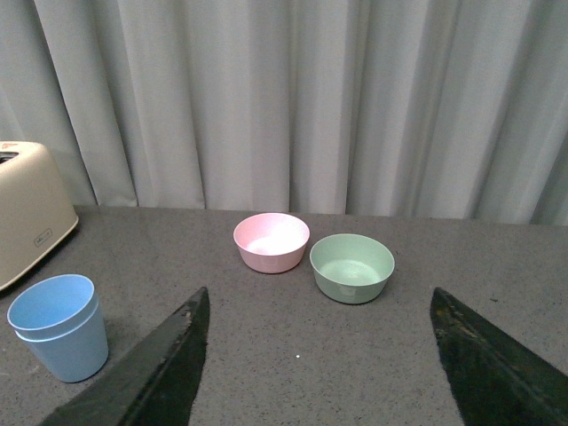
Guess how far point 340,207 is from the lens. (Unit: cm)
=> Point 340,207 sits about 72 cm away.
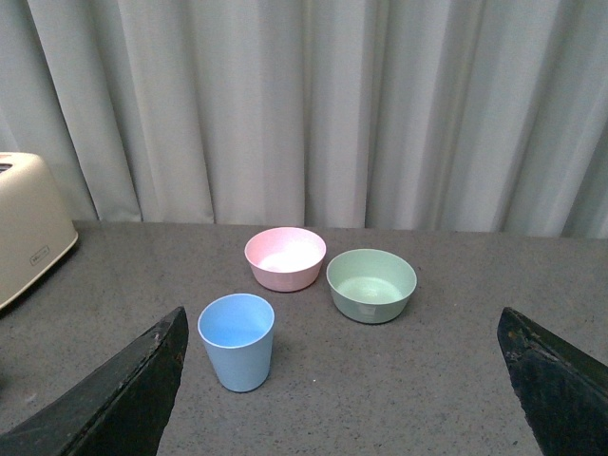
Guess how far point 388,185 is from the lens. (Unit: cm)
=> Point 388,185 sits about 70 cm away.
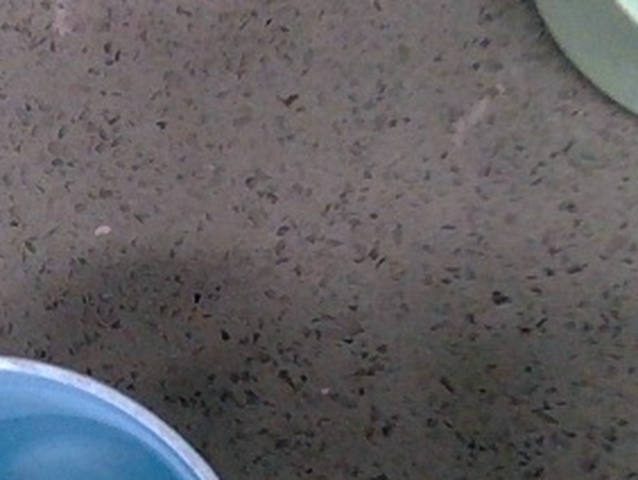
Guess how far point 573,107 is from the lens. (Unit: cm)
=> Point 573,107 sits about 21 cm away.
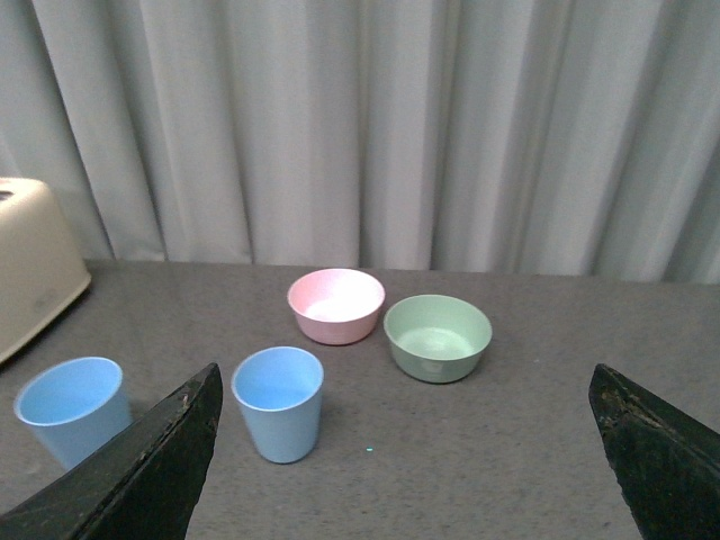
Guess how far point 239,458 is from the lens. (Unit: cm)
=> Point 239,458 sits about 41 cm away.
